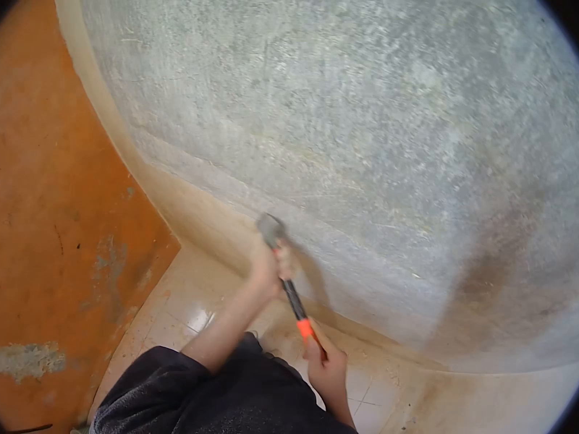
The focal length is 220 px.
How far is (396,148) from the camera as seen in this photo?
0.558 feet

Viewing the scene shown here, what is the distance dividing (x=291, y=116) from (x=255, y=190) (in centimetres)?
17.0

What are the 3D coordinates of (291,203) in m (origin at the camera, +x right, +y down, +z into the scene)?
(0.004, -0.020, 0.327)

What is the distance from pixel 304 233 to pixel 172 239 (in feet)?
3.89

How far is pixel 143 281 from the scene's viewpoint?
3.703 feet

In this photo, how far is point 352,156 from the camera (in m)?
0.20

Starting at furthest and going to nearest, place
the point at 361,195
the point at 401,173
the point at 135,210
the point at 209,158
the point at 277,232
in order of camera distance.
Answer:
the point at 135,210, the point at 277,232, the point at 209,158, the point at 361,195, the point at 401,173

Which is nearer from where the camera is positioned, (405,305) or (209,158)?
(209,158)

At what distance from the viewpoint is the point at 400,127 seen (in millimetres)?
153

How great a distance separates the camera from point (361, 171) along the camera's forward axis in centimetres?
21.3

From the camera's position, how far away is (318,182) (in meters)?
0.26

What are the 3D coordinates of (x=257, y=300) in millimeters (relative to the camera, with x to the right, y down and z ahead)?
(-53, 140, 351)

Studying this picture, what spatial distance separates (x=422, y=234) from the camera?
9.12 inches

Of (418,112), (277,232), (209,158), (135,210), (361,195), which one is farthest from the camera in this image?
(135,210)

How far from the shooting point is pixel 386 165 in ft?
0.62

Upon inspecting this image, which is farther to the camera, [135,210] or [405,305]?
[135,210]

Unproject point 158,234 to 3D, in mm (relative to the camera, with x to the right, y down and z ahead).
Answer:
(-746, 97, 1117)

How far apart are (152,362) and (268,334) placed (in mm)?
1192

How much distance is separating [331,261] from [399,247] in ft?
0.57

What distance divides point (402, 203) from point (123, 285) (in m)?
1.32

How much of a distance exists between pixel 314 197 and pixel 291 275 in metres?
0.17

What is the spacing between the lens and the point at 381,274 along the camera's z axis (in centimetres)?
37.3
